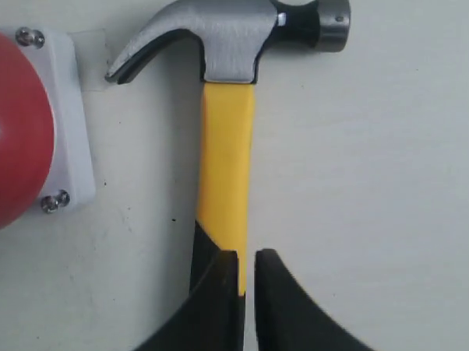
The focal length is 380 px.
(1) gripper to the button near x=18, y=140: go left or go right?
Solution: The answer is left.
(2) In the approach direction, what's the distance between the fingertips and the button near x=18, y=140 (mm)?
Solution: The button near x=18, y=140 is 43 mm ahead.
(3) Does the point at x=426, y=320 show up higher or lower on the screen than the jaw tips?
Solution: The point at x=426, y=320 is lower in the photo.
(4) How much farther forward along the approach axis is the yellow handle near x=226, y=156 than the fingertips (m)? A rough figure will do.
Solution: Roughly 0.07 m.
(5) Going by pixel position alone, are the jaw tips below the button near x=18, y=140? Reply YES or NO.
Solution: YES.
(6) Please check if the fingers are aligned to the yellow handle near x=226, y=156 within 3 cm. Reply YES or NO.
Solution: YES.
